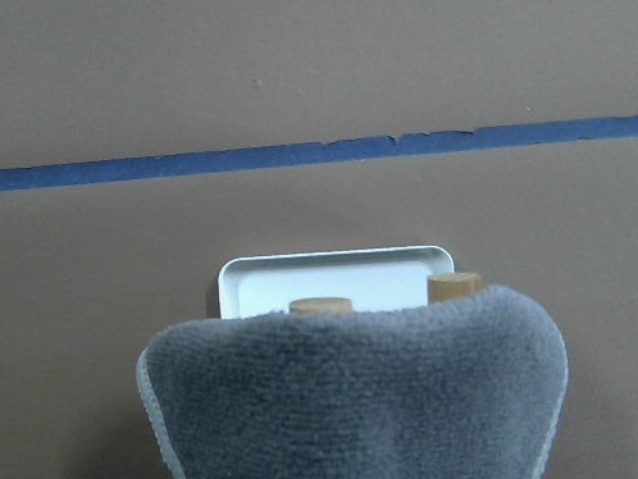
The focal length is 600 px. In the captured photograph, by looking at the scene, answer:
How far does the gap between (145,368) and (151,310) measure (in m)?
0.10

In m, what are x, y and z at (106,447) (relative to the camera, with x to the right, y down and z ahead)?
(-0.098, 0.097, 0.269)

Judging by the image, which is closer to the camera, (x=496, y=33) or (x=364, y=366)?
(x=364, y=366)

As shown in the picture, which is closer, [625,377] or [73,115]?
[73,115]

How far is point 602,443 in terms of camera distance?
288mm

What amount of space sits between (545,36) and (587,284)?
0.12 m

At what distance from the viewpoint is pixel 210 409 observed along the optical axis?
0.15 m

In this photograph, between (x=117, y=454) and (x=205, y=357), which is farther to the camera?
(x=117, y=454)

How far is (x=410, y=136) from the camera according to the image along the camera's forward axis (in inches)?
10.88

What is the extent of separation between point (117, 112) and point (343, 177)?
0.11 meters

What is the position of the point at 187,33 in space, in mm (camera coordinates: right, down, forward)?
(-59, -92, 267)

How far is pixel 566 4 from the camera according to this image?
0.28 meters

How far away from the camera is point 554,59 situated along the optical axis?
28.1 cm

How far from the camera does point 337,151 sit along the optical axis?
0.899ft

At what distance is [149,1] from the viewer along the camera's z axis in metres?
0.27

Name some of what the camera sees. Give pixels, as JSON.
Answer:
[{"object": "cloth", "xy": [355, 429]}]

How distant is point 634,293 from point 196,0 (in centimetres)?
24.3

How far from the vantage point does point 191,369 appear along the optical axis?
15.6 centimetres
